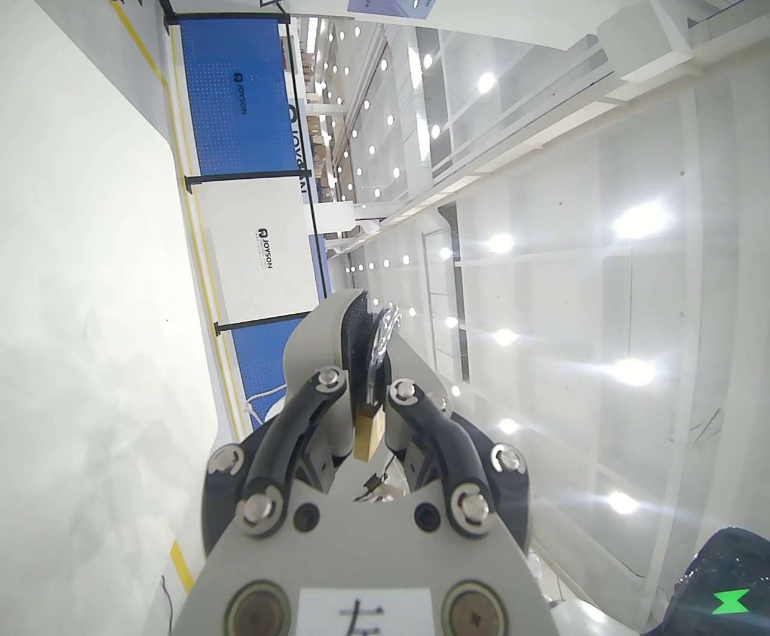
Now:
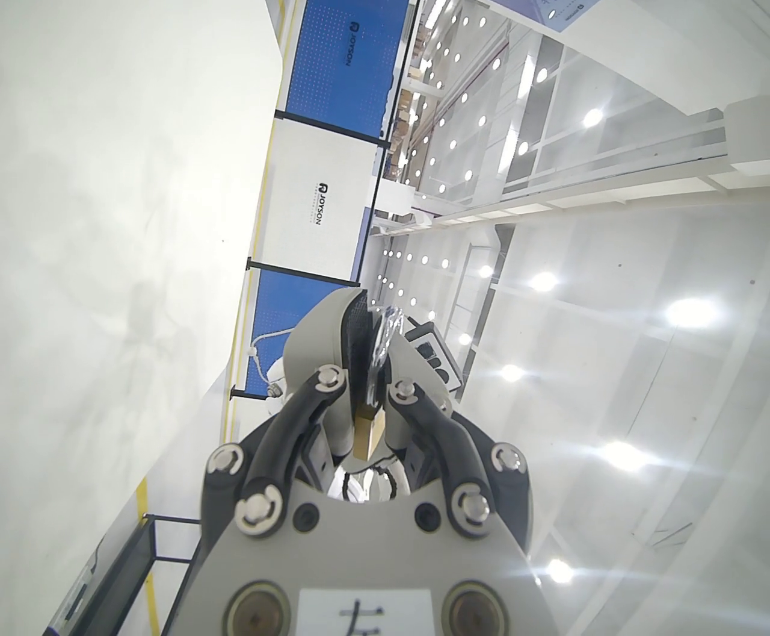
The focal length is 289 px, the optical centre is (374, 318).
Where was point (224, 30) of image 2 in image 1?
[97, 142]
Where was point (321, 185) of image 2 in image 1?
[260, 231]
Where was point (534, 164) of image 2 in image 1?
[451, 142]
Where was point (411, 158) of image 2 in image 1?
[339, 175]
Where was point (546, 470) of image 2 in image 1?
[570, 411]
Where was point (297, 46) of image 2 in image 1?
[191, 112]
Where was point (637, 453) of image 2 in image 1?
[644, 365]
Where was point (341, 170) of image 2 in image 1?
[274, 210]
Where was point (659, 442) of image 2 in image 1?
[659, 347]
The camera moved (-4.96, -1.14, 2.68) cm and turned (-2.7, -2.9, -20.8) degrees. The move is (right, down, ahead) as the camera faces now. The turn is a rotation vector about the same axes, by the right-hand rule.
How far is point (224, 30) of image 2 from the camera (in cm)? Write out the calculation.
Match in image 1: (97, 142)
Lens distortion: too large to triangulate
Depth ≈ 27.1 cm
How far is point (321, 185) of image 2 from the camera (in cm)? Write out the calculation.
Match in image 1: (260, 231)
Lens distortion: small
Corrected for the turn = (260, 231) rotated by (2.7, 2.9, 20.8) degrees = (315, 185)
Shift in x = 315 - 321 = -6 px, too small to triangulate
Depth ≈ 291.2 cm
